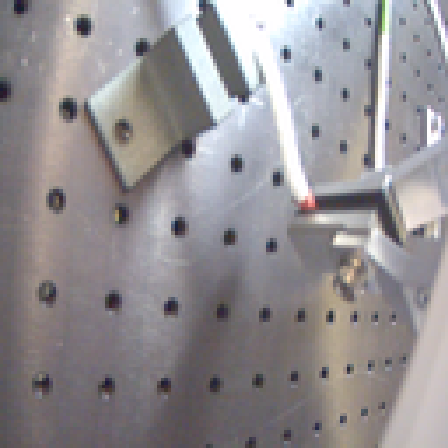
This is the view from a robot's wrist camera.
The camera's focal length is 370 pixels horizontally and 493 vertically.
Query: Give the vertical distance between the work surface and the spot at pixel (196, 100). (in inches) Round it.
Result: Roughly 1 inch
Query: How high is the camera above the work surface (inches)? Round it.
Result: Roughly 5 inches
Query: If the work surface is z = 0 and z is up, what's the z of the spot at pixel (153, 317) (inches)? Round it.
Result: Roughly 0 inches
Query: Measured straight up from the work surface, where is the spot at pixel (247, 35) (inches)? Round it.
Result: Roughly 1 inch
